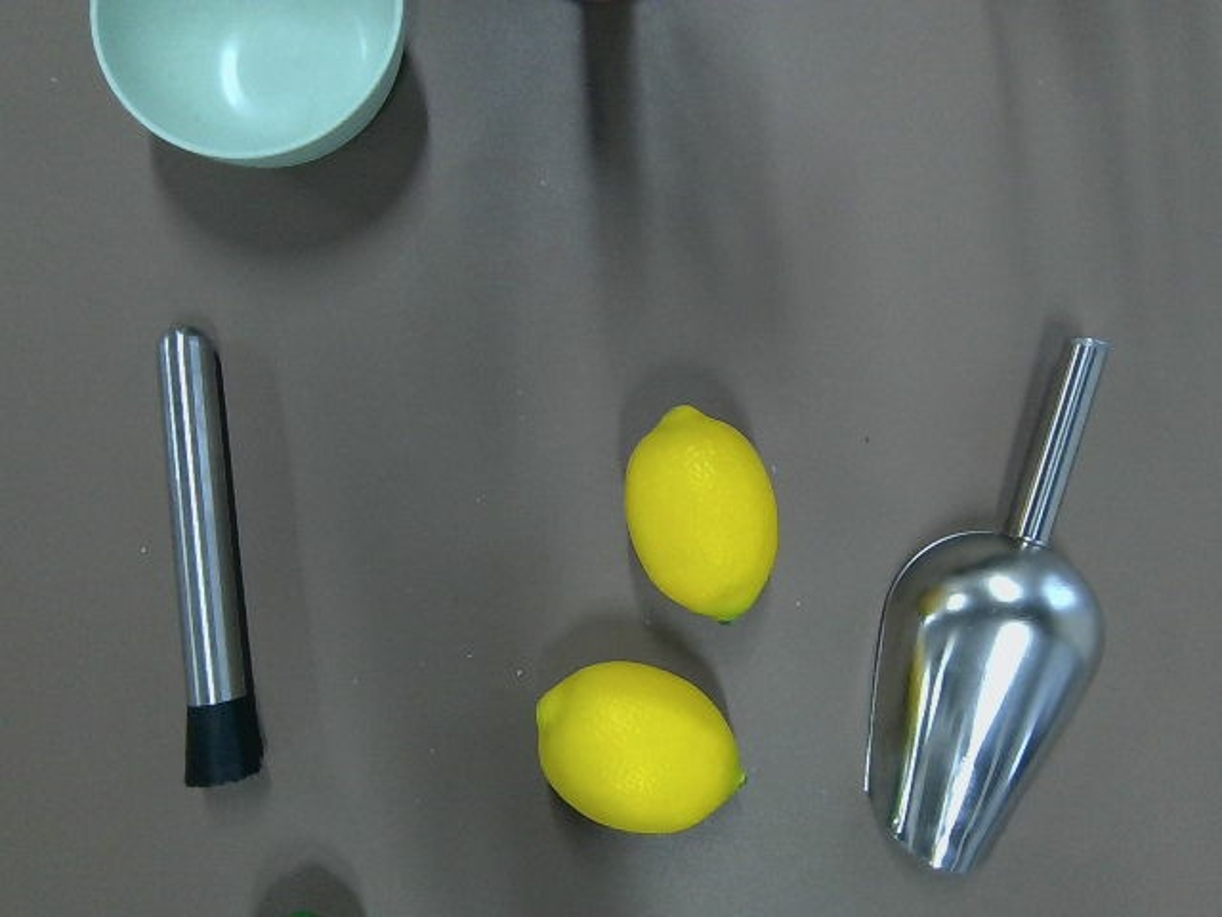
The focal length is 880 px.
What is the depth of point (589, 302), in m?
0.421
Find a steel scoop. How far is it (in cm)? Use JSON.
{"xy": [984, 707], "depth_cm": 38.3}
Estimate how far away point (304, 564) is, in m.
0.417
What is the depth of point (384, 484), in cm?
41.8
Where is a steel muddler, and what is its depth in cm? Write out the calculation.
Location: (203, 543)
Edge pixels: (197, 332), (225, 782)
Apparent size = sqrt((225 - 197)**2 + (782 - 332)**2) = 451 px
Real size ~ 20.3 cm
Depth = focal length * real size / apparent size = 880 * 20.3 / 451 = 39.6 cm
